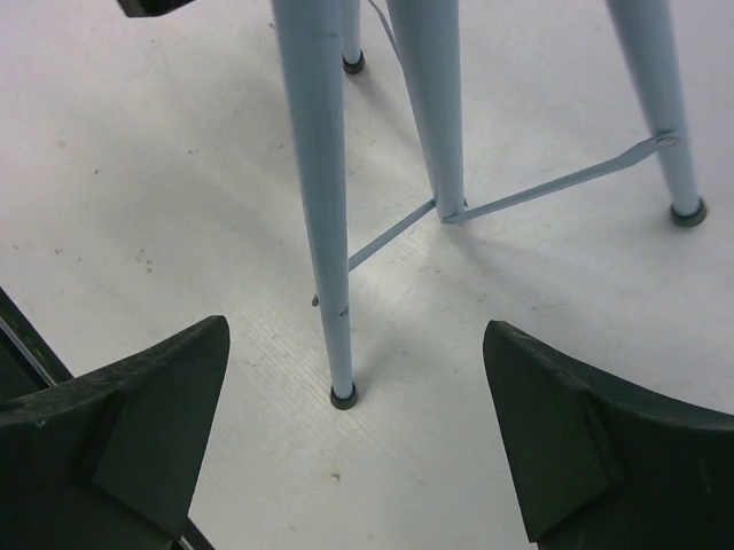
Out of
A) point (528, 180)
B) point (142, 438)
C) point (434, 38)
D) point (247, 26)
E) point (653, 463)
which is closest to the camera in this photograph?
point (653, 463)

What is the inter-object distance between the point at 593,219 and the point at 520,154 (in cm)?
6.9

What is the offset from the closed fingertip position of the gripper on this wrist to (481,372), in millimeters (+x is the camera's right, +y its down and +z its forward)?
(84, 50, 163)

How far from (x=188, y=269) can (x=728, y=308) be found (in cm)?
39.1

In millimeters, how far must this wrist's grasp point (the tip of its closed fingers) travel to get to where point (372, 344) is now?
186

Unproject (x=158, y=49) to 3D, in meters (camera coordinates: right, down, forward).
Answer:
(-0.193, -0.210, 0.419)

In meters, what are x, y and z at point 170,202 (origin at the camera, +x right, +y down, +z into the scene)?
(-0.169, -0.062, 0.391)

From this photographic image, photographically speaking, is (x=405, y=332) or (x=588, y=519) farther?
(x=405, y=332)

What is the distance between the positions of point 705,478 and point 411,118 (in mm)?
331

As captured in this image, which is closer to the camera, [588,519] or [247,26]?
[588,519]

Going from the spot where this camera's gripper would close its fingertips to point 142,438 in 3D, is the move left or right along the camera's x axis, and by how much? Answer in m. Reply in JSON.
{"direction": "left", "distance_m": 0.043}

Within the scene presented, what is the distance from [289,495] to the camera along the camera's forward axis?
0.330 m

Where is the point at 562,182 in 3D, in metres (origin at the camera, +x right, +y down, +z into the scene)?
(0.140, -0.064, 0.319)

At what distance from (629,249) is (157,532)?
312mm

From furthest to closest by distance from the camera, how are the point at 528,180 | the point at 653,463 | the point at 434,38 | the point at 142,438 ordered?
the point at 528,180, the point at 434,38, the point at 142,438, the point at 653,463

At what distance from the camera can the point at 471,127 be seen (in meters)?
0.340

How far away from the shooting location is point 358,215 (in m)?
0.350

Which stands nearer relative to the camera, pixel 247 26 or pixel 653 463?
pixel 653 463

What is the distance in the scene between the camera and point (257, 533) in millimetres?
331

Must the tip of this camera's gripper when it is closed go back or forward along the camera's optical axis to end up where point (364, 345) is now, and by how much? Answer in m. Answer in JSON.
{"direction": "forward", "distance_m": 0.185}

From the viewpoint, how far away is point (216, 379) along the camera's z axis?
0.138 metres

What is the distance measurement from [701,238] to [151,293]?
1.356ft

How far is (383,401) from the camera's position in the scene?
0.324 m

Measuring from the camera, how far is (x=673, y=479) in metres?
0.060

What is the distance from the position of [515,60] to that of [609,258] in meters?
0.164

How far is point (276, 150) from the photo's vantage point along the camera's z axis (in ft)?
1.229

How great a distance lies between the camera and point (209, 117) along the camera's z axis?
395 mm
